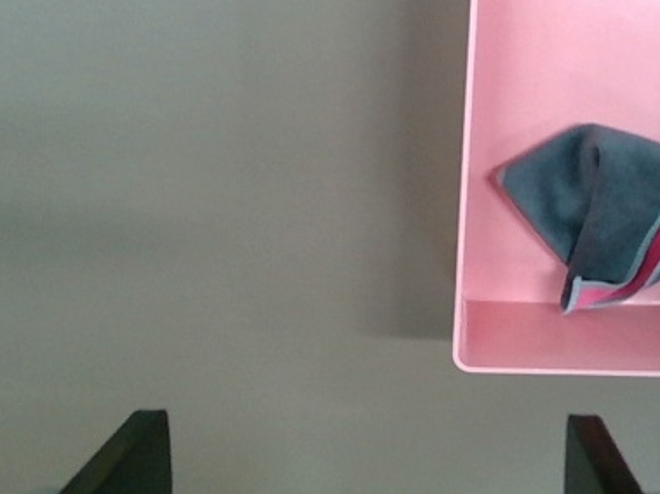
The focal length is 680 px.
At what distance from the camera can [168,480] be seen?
0.549ft

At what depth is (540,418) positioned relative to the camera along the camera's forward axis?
618 mm

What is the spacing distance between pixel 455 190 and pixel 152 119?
0.253 m

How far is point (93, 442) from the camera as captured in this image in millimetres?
679

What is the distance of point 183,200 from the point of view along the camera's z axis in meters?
0.582

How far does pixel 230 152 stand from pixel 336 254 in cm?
12.3

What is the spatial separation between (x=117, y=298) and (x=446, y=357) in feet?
0.964

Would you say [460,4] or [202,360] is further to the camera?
[202,360]

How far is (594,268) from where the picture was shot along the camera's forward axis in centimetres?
53.8

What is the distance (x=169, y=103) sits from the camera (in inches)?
21.80

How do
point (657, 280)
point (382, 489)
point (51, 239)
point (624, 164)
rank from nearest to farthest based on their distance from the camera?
point (624, 164), point (657, 280), point (51, 239), point (382, 489)

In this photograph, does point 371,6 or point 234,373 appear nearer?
point 371,6

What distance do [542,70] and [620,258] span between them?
0.549ft

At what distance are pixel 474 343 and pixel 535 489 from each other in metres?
0.216

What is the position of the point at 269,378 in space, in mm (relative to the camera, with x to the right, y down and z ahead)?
(-53, 117, 634)

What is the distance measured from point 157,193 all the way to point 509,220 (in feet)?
0.969

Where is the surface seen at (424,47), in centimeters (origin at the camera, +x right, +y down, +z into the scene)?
(7.4, -15.6, 51.3)

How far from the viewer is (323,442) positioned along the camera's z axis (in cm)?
65.2

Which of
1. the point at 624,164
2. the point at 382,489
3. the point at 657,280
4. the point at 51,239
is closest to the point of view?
the point at 624,164

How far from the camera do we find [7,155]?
1.922ft

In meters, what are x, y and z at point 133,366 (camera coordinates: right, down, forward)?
(-0.174, 0.105, 0.644)

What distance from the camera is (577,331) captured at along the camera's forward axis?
53.5cm

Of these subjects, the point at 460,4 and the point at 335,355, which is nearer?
the point at 460,4
